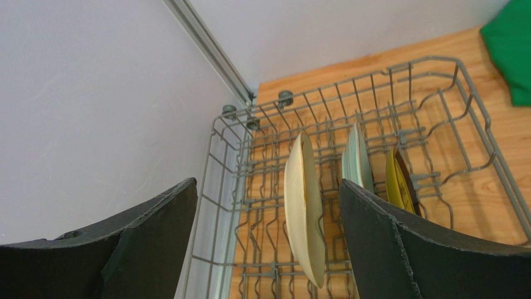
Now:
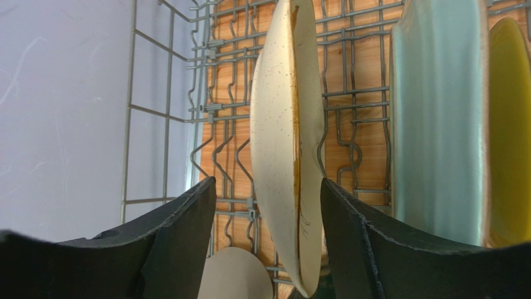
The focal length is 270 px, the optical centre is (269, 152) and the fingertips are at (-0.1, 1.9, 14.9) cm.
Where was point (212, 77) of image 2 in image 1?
[248, 183]
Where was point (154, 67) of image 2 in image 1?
[214, 175]
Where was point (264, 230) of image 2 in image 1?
[284, 287]
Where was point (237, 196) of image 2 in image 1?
[263, 262]
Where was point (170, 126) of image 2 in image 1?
[220, 213]
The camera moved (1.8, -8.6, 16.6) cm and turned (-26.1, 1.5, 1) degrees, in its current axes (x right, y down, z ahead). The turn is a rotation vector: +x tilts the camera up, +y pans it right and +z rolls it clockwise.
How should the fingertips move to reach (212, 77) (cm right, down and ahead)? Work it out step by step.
Match in image 1: (248, 183)
Lens distortion: small
With the camera's turn undone = (248, 183) rotated by (26.1, -1.5, -1) degrees = (239, 57)
Disparity in x = 239 - 212 = 27 px
Pixels from centre = 239 - 269 = -30 px
Depth = (focal length * move right - pixels from centre * move ahead) / disparity = (270 * 1.8 - (-30) * 16.6) / 27 = (486 - (-498)) / 27 = 984 / 27 = 36.4 cm
Right of the camera = (x - centre x) * depth / focal length = (212 - 269) * 36.4 / 270 = -7.7 cm
Down from the camera = (y - centre y) * depth / focal length = (77 - 152) * 36.4 / 270 = -10.1 cm
From the fingertips = (right, down, depth) - fingertips = (-7.7, -10.1, 36.4) - (-0.1, 1.9, 14.9) = (-7.6, -12.0, 21.5) cm
Between the fingers? no
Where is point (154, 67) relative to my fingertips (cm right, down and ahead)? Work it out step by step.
Match in image 1: (214, 175)
Lens distortion: small
With the camera's turn undone = (214, 175) rotated by (26.1, -1.5, -1) degrees = (202, 48)
Disparity in x = 202 - 154 = 48 px
Pixels from centre = 202 - 269 = -67 px
Depth = (focal length * move right - pixels from centre * move ahead) / disparity = (270 * 1.8 - (-67) * 16.6) / 48 = (486 - (-1112.2)) / 48 = 1598.2 / 48 = 33.3 cm
Right of the camera = (x - centre x) * depth / focal length = (154 - 269) * 33.3 / 270 = -14.2 cm
Down from the camera = (y - centre y) * depth / focal length = (67 - 152) * 33.3 / 270 = -10.5 cm
From the fingertips = (right, down, depth) - fingertips = (-14.2, -10.5, 33.3) - (-0.1, 1.9, 14.9) = (-14.1, -12.4, 18.4) cm
Between the fingers? no
